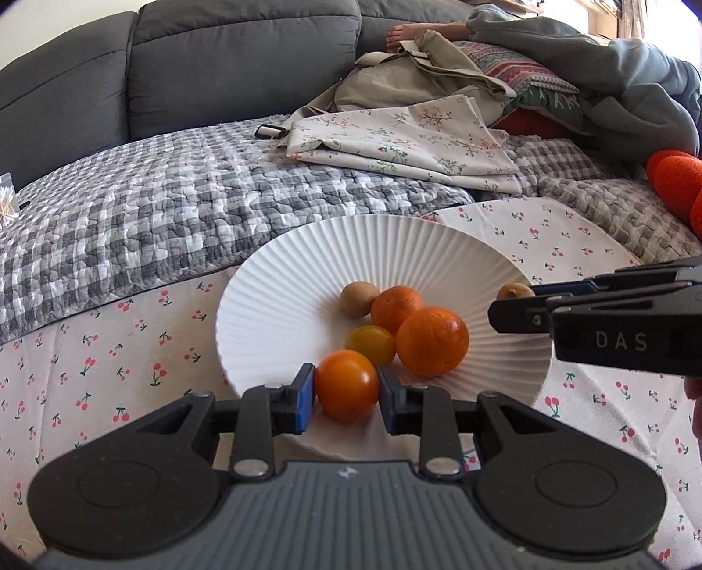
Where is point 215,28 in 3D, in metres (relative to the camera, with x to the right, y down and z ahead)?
(-0.309, -0.627, 0.532)

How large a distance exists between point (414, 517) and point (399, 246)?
236 millimetres

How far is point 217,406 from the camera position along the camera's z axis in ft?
0.290

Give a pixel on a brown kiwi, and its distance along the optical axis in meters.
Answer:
[359,299], 0.223 meters

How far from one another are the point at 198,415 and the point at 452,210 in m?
0.313

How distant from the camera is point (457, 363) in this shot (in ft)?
0.582

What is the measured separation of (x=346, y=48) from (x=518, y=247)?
2.176 ft

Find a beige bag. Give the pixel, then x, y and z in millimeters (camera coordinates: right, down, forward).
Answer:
(412, 74), at (132, -440, 536)

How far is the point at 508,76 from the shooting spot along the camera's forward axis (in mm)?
446

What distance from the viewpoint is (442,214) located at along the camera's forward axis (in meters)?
0.318

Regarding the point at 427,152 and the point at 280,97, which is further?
the point at 280,97

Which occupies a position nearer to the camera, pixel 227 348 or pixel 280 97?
pixel 227 348

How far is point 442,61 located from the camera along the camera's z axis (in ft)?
1.711

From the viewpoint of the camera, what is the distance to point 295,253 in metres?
0.249

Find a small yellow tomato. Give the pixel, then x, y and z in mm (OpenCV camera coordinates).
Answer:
(371, 344), at (15, 30, 191)

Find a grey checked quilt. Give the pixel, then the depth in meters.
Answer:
[153, 210], 0.274 meters

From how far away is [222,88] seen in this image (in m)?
0.578

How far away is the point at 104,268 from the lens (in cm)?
24.2

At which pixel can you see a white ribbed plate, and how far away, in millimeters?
[281,280], 232 millimeters

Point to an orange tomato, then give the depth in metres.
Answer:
(346,386), 0.131 metres

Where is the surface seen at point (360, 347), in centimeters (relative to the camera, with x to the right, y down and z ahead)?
(0.8, 3.1, 19.2)

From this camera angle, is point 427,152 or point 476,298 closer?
point 476,298

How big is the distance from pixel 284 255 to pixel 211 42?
67.8 centimetres
